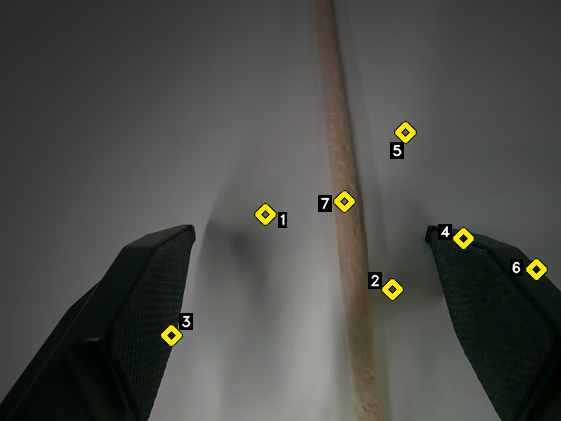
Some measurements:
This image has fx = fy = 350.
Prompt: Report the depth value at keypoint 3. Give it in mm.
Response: Roughly 80 mm

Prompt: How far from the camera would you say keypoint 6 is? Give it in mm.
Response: Roughly 68 mm

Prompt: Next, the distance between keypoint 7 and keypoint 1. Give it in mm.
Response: Roughly 24 mm

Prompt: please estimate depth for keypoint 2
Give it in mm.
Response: Roughly 93 mm

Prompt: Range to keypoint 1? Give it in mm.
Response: Roughly 104 mm

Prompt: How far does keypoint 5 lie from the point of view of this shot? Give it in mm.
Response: Roughly 99 mm

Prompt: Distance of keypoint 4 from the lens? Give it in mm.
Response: Roughly 84 mm

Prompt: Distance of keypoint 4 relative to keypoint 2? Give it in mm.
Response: Roughly 22 mm

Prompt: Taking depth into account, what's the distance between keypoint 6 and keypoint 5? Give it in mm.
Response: Roughly 48 mm

